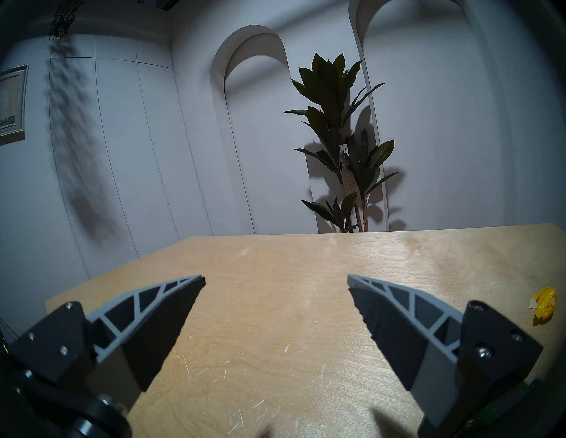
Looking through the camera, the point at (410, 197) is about 1.44 m away.
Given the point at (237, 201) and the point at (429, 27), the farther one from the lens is the point at (237, 201).
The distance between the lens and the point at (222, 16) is 1.57 m.
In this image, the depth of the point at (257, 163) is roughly 2.02 m.
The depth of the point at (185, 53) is 1.84 m.
